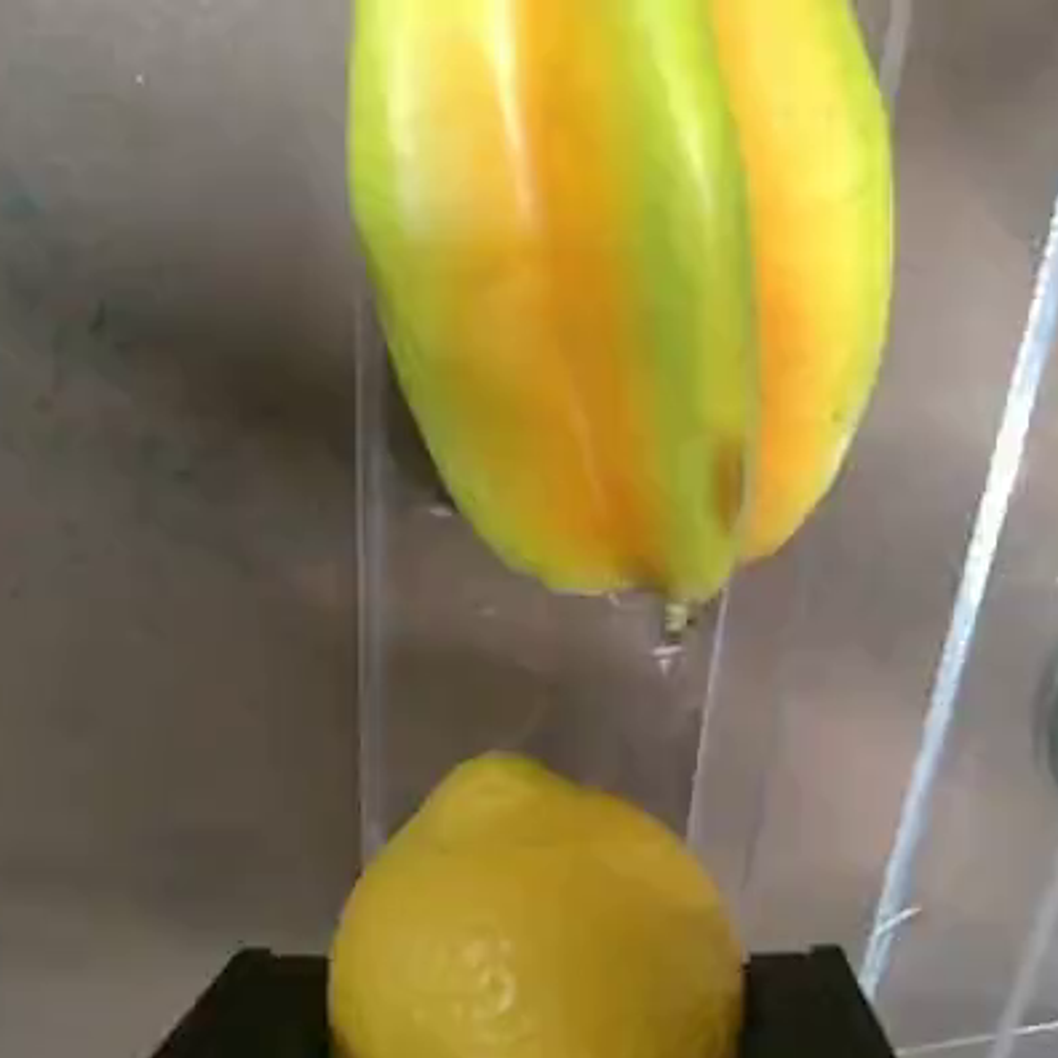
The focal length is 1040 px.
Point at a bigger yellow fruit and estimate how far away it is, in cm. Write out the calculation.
Position in the image: (538, 973)
Edge pixels: (332, 1019), (738, 1019)
Span in pixels = 738 - 332 = 406 px
Actual span ≈ 4.9 cm
Depth = focal length × actual span / span in pixels = 1040 × 4.9 / 406 = 12.6 cm
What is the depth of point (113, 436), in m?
0.17
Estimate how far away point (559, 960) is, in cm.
11.8
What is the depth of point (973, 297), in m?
0.20
